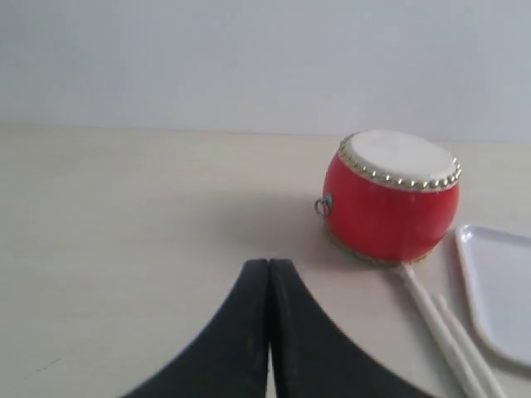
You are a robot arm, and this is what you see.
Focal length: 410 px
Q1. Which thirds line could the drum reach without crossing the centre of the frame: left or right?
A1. right

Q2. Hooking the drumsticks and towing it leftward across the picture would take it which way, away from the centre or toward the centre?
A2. toward the centre

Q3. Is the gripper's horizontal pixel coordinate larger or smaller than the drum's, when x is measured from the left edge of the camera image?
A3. smaller

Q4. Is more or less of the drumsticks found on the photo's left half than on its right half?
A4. less

